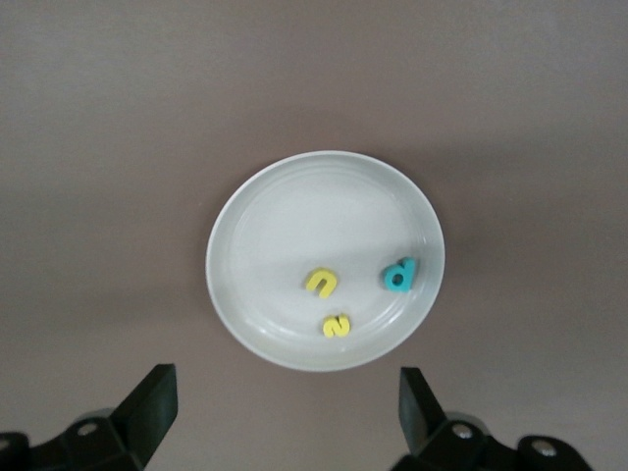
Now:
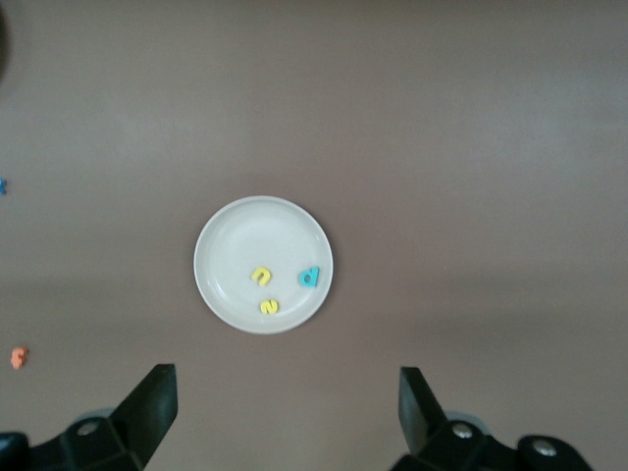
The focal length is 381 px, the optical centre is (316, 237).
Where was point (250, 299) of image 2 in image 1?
[305, 319]
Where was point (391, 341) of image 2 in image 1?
[518, 352]
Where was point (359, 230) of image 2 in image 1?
[480, 190]
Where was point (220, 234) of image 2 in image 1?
[245, 221]
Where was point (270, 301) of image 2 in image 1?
[337, 318]
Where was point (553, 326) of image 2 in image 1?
out of view
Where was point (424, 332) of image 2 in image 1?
[568, 334]
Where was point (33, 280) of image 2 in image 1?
out of view
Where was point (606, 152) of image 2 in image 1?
out of view
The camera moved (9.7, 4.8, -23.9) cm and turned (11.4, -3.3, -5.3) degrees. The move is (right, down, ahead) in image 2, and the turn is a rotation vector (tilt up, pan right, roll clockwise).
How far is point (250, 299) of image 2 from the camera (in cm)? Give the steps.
In image 1: (305, 319)
Lens distortion: small
Without the rotation = (305, 319) rotated by (-11.4, 3.3, 5.3) degrees = (315, 402)
Disparity in y = 402 − 299 = 103 px
Pixels from centre = 402 − 237 = 165 px
Depth = (focal length × move down − pixels from centre × move ahead) ÷ disparity = (381 × 4.8 − 165 × (-23.9)) ÷ 103 = (1828.8 − (-3943.5)) ÷ 103 = 5772.3 ÷ 103 = 56.0 cm
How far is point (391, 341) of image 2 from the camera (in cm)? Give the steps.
In image 1: (518, 352)
Lens distortion: small
Without the rotation = (518, 352) rotated by (-11.4, 3.3, 5.3) degrees = (551, 470)
Disparity in x = 551 − 391 = 160 px
Pixels from centre = 551 − 316 = 235 px
Depth = (focal length × move right − pixels from centre × move ahead) ÷ disparity = (381 × 9.7 − 235 × (-23.9)) ÷ 160 = (3695.7 − (-5616.5)) ÷ 160 = 9312.2 ÷ 160 = 58.2 cm
